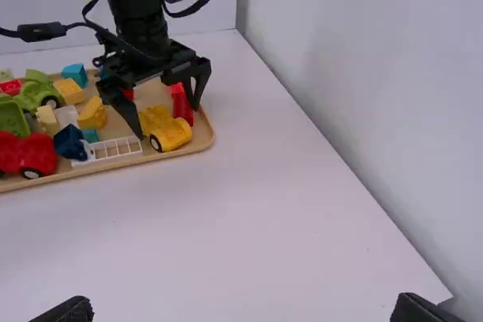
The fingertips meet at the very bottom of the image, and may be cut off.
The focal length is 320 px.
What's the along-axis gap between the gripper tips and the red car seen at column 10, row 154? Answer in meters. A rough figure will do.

0.32

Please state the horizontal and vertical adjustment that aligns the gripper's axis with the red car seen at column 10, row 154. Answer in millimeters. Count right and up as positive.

(-305, -56)

